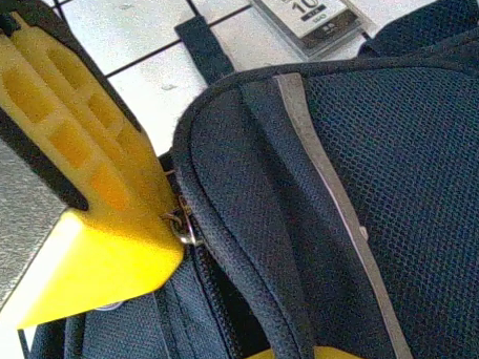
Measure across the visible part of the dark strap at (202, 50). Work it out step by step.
Actual size ≈ 2.4 cm
Edge pixels: (191, 57), (217, 41)
Size in the image = sqrt((217 - 191)^2 + (57 - 41)^2) = 31 px
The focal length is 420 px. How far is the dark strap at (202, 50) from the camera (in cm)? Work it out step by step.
Distance from the camera = focal length * actual size / size in the image = 420 * 2.4 / 31 = 32.5 cm
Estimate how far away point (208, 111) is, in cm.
11.6
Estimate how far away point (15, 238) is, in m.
0.076
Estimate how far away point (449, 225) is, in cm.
13.3
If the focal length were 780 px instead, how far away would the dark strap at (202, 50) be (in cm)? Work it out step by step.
Distance from the camera = focal length * actual size / size in the image = 780 * 2.4 / 31 = 60.4 cm
